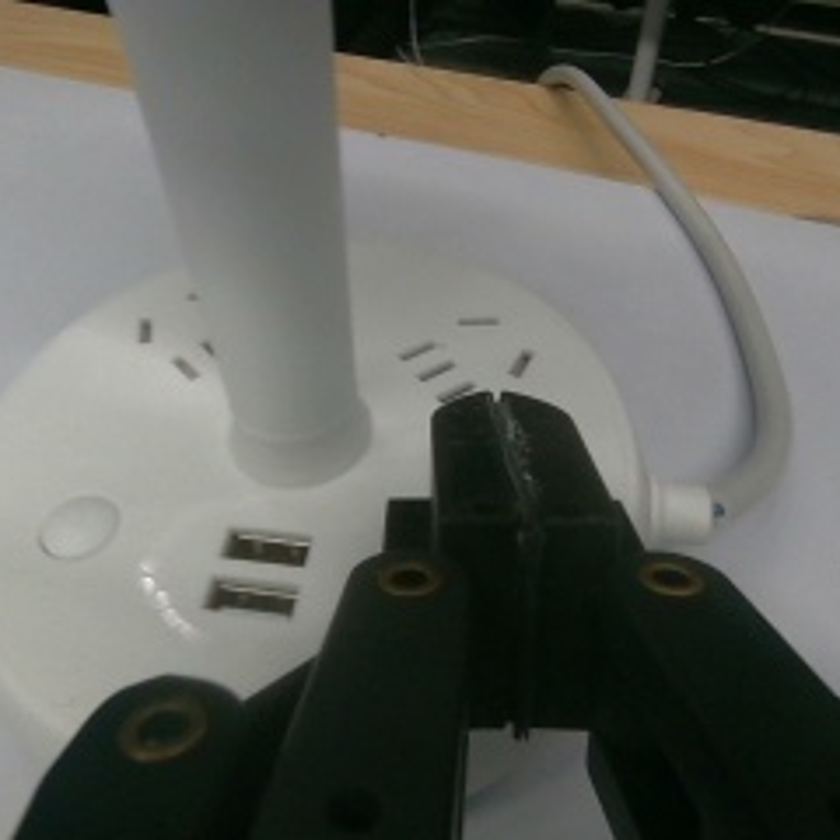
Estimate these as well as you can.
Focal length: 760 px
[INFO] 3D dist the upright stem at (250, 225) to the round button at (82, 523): 2.3 inches.
